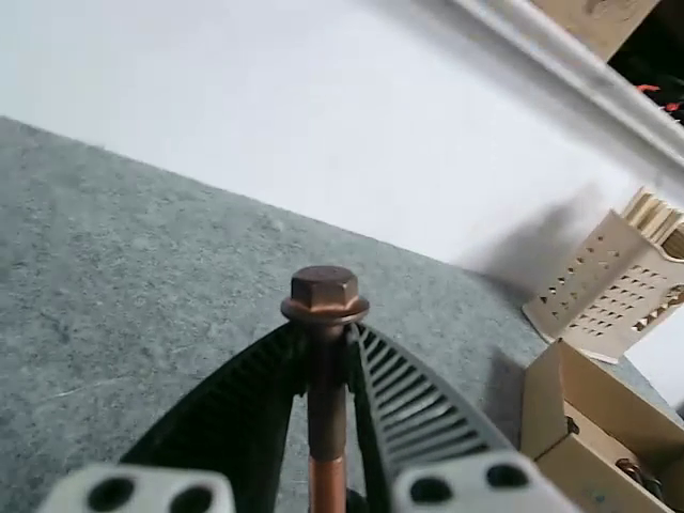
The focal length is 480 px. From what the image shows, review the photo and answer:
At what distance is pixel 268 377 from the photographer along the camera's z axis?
106 mm

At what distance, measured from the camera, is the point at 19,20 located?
0.33 meters

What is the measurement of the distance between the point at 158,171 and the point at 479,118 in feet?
1.01

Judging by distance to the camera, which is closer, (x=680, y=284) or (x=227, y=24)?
(x=227, y=24)

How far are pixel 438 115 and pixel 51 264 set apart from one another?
351 millimetres

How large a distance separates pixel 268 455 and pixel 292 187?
0.40 meters

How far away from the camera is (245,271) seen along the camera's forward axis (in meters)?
0.37

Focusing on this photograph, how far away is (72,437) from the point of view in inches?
8.17

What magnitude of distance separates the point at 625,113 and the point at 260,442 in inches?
20.53

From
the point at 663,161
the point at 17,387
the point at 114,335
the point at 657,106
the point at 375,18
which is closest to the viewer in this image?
the point at 17,387

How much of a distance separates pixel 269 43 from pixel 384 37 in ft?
0.32

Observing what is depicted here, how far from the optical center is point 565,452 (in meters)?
0.33

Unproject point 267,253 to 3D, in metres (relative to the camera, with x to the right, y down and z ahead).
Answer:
(-0.061, -0.002, 0.405)

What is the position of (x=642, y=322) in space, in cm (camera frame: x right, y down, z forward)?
(34.9, 7.6, 55.9)

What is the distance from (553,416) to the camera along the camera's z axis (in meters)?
0.36

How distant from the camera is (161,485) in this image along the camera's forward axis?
0.238 ft

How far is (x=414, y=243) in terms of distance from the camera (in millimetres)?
561

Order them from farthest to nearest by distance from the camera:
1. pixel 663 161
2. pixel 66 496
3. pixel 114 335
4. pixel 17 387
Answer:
1. pixel 663 161
2. pixel 114 335
3. pixel 17 387
4. pixel 66 496

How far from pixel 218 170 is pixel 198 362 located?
0.718ft

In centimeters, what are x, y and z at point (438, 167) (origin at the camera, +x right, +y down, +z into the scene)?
(10.2, -9.3, 50.3)

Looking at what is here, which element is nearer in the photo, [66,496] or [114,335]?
[66,496]

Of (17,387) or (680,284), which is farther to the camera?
(680,284)

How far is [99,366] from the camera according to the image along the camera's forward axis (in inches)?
9.53
